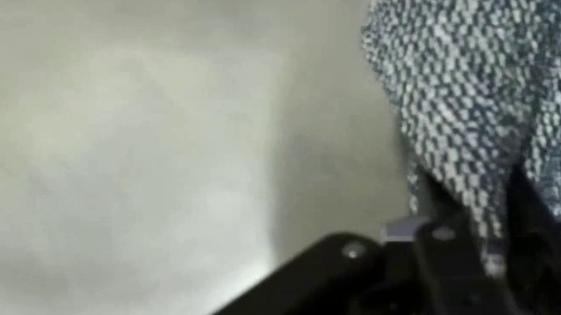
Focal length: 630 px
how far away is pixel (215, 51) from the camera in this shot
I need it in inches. 9.5
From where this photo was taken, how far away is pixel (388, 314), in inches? 4.8
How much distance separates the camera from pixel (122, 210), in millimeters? 250
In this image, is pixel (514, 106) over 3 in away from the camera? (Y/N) Y.
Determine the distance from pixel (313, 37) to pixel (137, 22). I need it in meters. 0.065
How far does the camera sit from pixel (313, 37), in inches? 9.7
